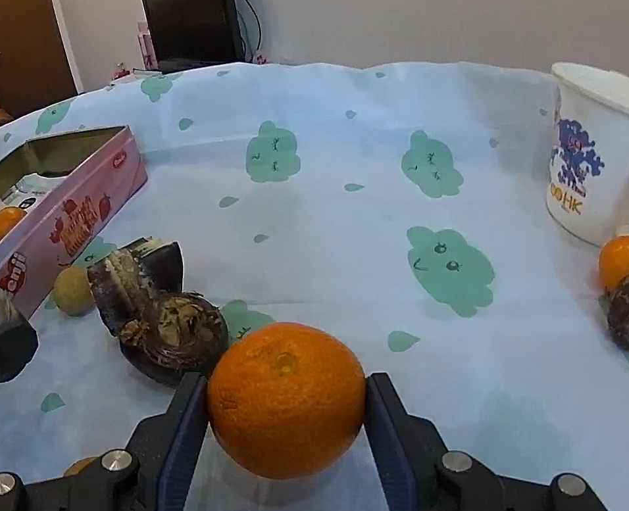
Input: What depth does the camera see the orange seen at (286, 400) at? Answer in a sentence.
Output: The camera is 0.10 m from the orange seen at (286, 400).
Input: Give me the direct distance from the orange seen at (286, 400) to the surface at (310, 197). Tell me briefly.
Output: Around 0.19 m.
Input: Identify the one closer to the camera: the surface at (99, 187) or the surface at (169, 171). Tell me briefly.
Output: The surface at (99, 187).
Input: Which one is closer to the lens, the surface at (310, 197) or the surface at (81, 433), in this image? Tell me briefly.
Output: The surface at (81, 433), I think.
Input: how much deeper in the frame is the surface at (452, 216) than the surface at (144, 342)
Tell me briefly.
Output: 0.09 m more distance.
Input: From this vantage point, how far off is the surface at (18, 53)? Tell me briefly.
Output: About 2.91 m.
